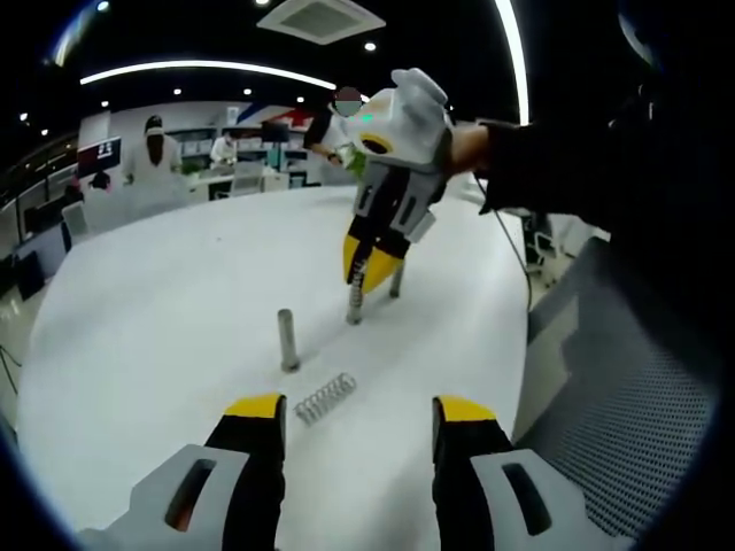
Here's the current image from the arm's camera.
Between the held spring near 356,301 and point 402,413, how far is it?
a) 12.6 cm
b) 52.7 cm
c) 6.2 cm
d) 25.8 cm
a
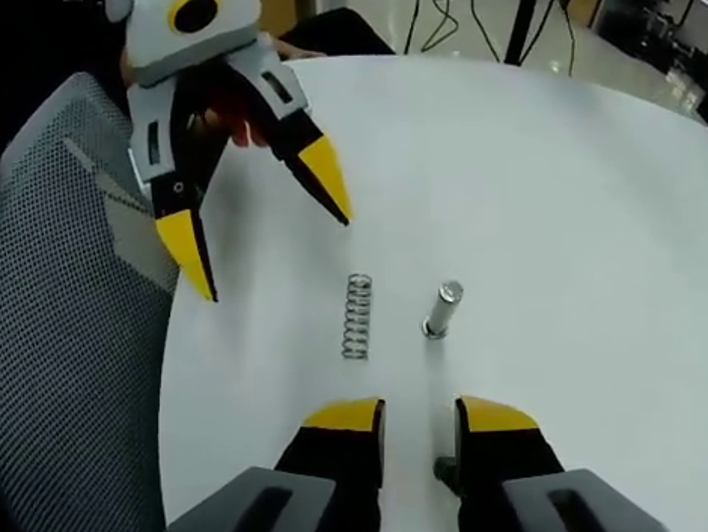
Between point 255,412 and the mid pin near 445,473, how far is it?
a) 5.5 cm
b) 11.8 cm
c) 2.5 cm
b
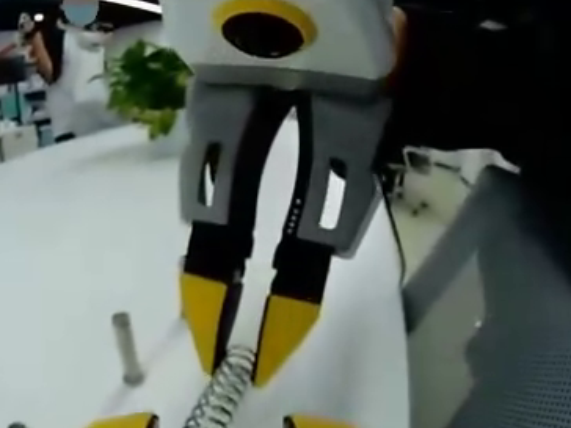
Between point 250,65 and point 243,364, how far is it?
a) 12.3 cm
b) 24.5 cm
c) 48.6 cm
a
